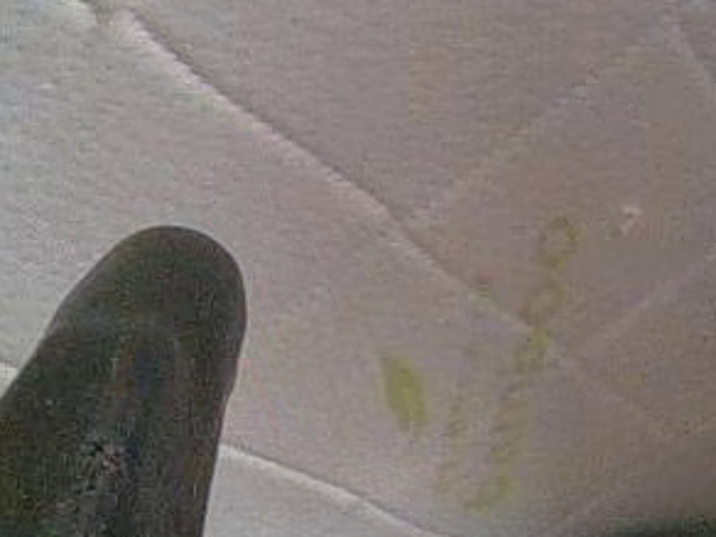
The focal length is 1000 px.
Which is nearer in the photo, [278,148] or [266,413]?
[278,148]

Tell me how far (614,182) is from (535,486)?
16.7cm

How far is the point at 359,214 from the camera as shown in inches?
11.33

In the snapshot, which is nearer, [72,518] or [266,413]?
[72,518]

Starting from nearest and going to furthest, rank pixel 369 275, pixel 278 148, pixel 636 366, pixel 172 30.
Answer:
1. pixel 172 30
2. pixel 278 148
3. pixel 369 275
4. pixel 636 366

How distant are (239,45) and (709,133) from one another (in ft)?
0.500

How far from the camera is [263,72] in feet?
0.809

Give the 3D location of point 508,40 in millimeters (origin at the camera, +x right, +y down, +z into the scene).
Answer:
(40, -60, 259)

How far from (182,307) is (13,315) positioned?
209mm

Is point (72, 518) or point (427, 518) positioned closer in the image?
point (72, 518)

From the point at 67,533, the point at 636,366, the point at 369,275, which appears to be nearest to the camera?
the point at 67,533

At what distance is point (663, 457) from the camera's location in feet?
1.427

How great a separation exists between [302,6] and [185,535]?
0.577 ft

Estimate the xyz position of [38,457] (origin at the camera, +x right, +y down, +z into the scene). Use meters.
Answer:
(-0.021, 0.012, 0.066)

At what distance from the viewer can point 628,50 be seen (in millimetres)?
271

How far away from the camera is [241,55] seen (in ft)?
0.793

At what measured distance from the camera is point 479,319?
334 mm

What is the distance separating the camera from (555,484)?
1.392 feet

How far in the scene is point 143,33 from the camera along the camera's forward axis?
9.11 inches

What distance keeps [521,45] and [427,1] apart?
32 millimetres

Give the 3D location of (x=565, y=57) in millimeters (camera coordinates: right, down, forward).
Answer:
(57, -57, 268)

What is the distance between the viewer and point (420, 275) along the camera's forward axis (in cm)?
31.3

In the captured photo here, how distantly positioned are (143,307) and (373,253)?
8.62 inches
